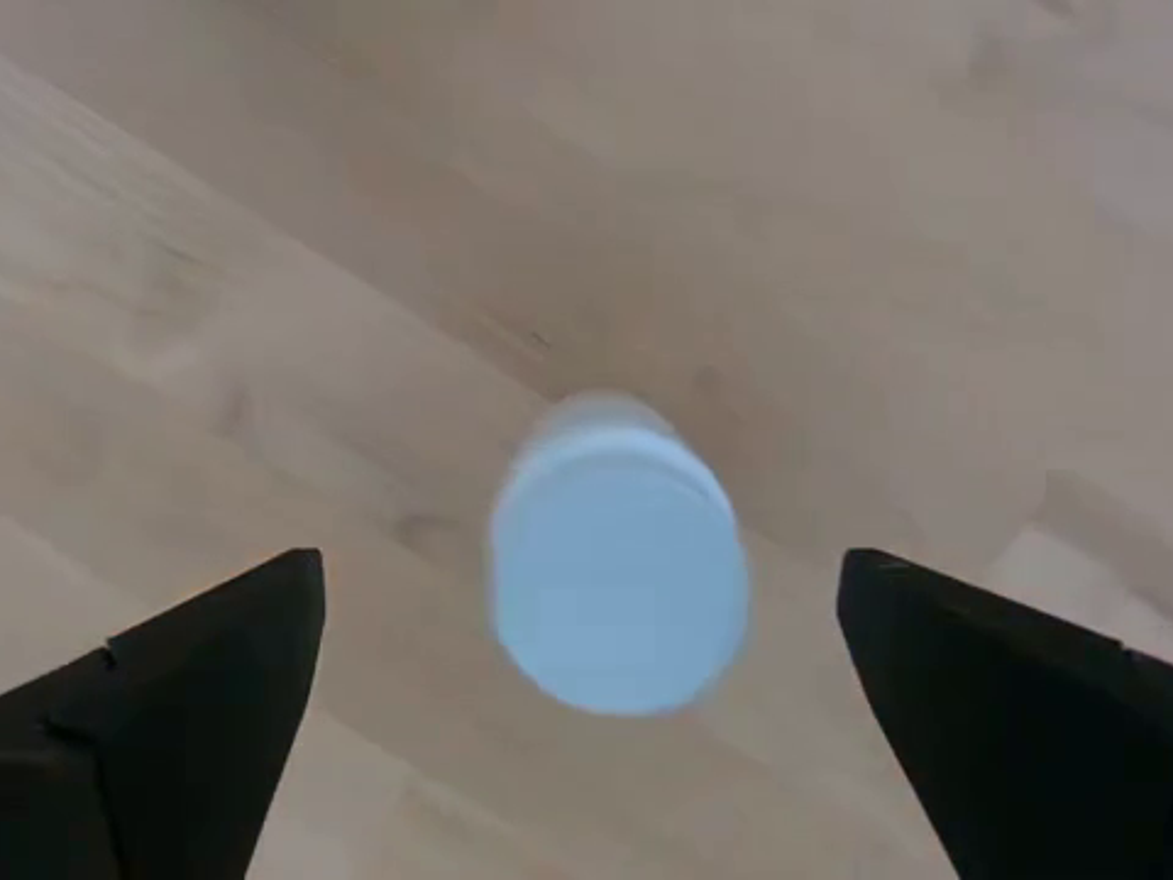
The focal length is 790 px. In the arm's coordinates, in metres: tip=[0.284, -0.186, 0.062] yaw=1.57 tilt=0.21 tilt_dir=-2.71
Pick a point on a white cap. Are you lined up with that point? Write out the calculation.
White cap: pixel (614, 546)
Where the gripper would land: (579, 577)
Error right in the image ≈ 0.004 m
Error up in the image ≈ 0.006 m
Image right, in the arm's axes = (cos(yaw), sin(yaw)) = (cos(1.57), sin(1.57)) = (0.001, 1.000)
Image up, in the arm's axes = (-sin(yaw), cos(yaw)) = (-1.000, 0.001)
Move = error right × image right + error up × image up = 0.004 × (0.001, 1.000) + 0.006 × (-1.000, 0.001) = (-0.006, 0.004) m
Target = tip + move = (0.284, -0.186) + (-0.006, 0.004) = (0.278, -0.182) m
Distance to move = √((-0.006)² + 0.004²) = 0.007 m
Lined up (within 0.02 m)? 0.007 < 0.02, so yes
